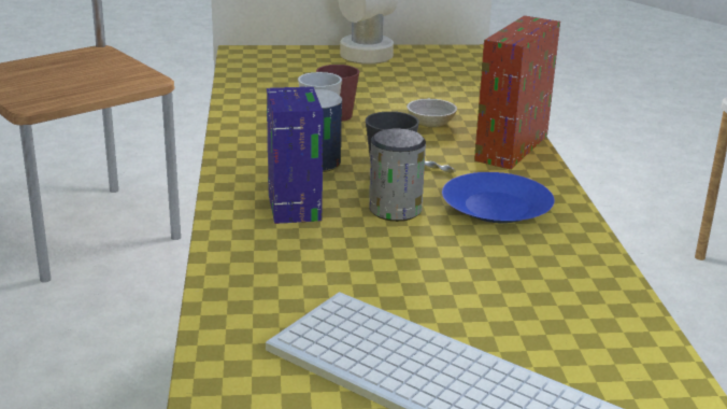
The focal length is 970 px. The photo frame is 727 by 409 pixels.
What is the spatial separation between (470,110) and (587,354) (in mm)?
744

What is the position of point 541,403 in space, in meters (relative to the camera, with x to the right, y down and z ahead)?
(0.174, 0.194, 0.954)

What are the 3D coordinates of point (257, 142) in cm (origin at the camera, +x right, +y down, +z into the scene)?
(-17.1, -10.0, 156.2)

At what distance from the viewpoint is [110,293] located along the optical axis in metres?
2.440

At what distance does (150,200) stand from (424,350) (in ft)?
6.644

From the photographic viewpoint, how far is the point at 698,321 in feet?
7.863

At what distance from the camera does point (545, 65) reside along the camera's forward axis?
151.8 centimetres

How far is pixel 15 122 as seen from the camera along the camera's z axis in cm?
228.1

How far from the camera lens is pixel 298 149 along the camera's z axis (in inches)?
49.87

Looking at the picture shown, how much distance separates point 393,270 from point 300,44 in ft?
3.130

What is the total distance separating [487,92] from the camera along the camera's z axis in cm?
145.9

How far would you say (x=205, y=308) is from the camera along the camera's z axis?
1117mm

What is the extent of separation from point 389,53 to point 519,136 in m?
0.540

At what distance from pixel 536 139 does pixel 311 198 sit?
1.472 feet

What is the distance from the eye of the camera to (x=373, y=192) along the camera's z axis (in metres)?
1.321

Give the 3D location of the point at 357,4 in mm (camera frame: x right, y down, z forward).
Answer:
(-12, -392, 1894)

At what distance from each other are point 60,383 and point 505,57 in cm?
125.8

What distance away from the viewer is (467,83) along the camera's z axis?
6.070 feet
